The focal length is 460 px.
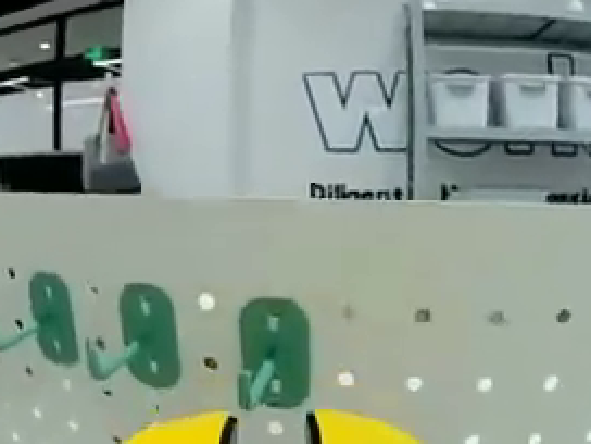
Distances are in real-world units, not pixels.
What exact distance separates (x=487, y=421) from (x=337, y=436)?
0.273ft

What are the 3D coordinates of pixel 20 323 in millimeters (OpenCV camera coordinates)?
(-132, 51, 190)

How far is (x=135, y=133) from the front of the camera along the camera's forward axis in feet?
8.222

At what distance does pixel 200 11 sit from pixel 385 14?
1.055 metres

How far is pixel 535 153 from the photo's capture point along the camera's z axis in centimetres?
230.3

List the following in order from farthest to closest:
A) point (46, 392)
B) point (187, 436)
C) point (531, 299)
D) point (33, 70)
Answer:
1. point (33, 70)
2. point (46, 392)
3. point (531, 299)
4. point (187, 436)

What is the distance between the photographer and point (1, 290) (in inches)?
7.48

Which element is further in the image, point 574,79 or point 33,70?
point 33,70

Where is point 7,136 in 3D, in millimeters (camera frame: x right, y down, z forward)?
(-2609, -758, 3535)

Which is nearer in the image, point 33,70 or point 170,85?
point 170,85

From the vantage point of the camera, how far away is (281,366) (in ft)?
0.531

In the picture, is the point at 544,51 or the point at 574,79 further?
the point at 544,51

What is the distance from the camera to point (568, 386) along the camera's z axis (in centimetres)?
14.0

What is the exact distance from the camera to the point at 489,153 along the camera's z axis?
92.89 inches

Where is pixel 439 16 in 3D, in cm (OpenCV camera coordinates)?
(66.3, -91.5, 185.4)

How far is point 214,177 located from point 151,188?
39.2 centimetres

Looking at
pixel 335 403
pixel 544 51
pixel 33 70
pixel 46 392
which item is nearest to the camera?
pixel 335 403

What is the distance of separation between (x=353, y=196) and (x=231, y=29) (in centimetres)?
115.5

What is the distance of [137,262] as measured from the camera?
16.8 centimetres

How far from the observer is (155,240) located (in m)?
0.165

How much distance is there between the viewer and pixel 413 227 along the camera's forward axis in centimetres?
14.4

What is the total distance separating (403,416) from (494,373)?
0.120 feet

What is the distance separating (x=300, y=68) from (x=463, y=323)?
257.7 centimetres
